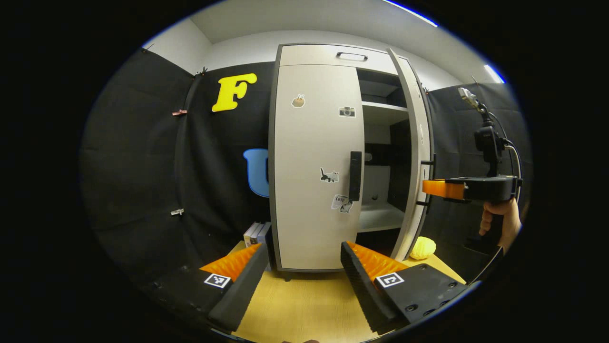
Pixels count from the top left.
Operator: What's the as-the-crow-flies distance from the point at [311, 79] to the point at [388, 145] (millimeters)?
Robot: Straight line: 544 millimetres.
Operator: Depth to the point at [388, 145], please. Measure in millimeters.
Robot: Approximately 693 millimetres.
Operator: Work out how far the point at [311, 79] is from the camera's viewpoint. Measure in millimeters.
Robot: 390 millimetres from the camera.
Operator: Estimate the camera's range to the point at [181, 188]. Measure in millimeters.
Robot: Roughly 742 millimetres.
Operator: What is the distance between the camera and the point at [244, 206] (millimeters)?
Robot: 864 millimetres.
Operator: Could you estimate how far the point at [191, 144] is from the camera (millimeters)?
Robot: I'd say 769 millimetres.
